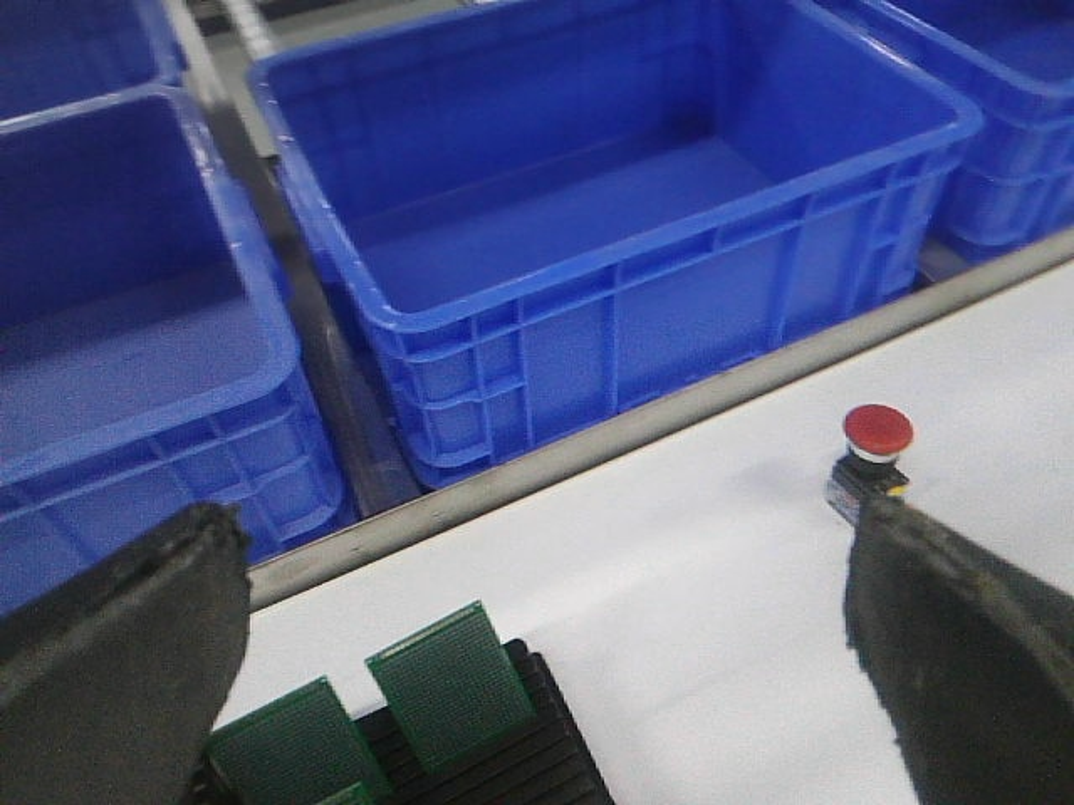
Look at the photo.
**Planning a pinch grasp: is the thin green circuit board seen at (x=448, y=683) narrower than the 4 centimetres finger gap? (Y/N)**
N

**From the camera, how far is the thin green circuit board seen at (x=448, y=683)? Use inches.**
15.5

